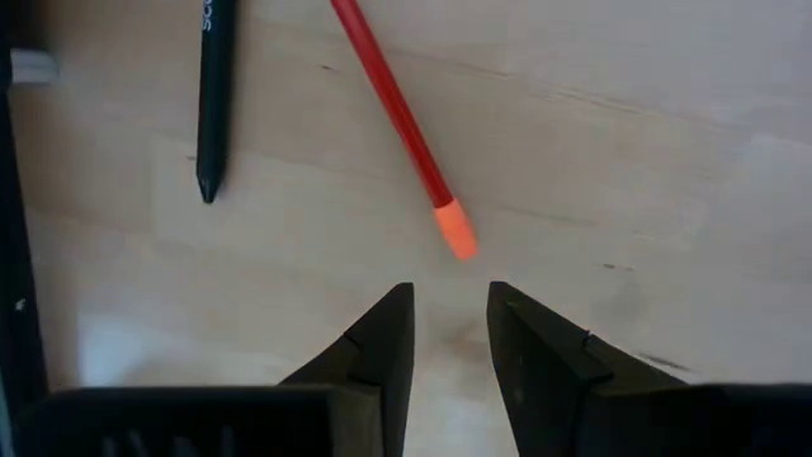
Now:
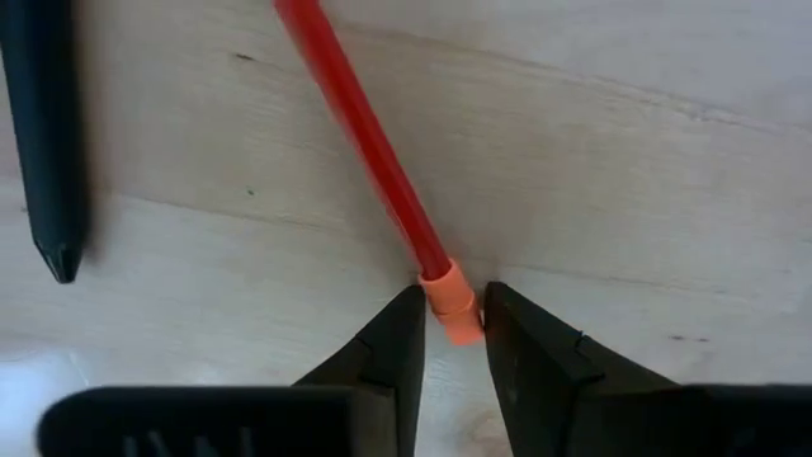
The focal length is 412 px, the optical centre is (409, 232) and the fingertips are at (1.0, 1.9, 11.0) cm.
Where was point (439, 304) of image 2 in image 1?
[444, 225]
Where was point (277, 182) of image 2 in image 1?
[344, 146]
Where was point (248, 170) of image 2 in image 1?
[327, 138]
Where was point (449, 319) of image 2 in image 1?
[452, 236]
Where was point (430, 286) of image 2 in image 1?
[438, 212]
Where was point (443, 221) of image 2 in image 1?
[449, 172]
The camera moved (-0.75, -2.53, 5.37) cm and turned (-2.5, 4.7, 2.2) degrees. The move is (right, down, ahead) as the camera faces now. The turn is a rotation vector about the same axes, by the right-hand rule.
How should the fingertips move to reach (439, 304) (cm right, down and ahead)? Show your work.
Match in image 1: (444, 225)
Lens distortion: small
Corrected for the turn = (444, 225) rotated by (2.5, -4.7, -2.2) degrees = (410, 206)
Parallax in y = 206 - 304 = -98 px
Pixels from centre = 206 - 232 = -26 px
Depth = (focal length × move down - pixels from centre × move ahead) / parallax = (412 × (-2.53) - (-26) × 5.37) / (-98) = (-1042.36 - (-139.62)) / (-98) = -902.74 / (-98) = 9.2 cm
Right of the camera = (x - centre x) × depth / focal length = (439 - 409) × 9.2 / 412 = 0.7 cm
Down from the camera = (y - centre y) × depth / focal length = (304 - 232) × 9.2 / 412 = 1.6 cm
Offset = (right, down, depth) - fingertips = (0.7, 1.6, 9.2) - (1.0, 1.9, 11.0) = (-0.3, -0.3, -1.8) cm
Would the fingertips close on that exact spot? yes
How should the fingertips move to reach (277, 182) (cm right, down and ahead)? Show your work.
Match in image 1: (344, 146)
Lens distortion: small
Corrected for the turn = (344, 146) rotated by (2.5, -4.7, -2.2) degrees = (304, 129)
Parallax in y = 129 - 182 = -53 px
Pixels from centre = 129 - 232 = -103 px
Depth = (focal length × move down - pixels from centre × move ahead) / parallax = (412 × (-2.53) - (-103) × 5.37) / (-53) = (-1042.36 - (-553.11)) / (-53) = -489.25 / (-53) = 9.2 cm
Right of the camera = (x - centre x) × depth / focal length = (277 - 409) × 9.2 / 412 = -2.9 cm
Down from the camera = (y - centre y) × depth / focal length = (182 - 232) × 9.2 / 412 = -1.1 cm
Offset = (right, down, depth) - fingertips = (-2.9, -1.1, 9.2) - (1.0, 1.9, 11.0) = (-3.9, -3.0, -1.8) cm
Would the fingertips close on that exact spot? no
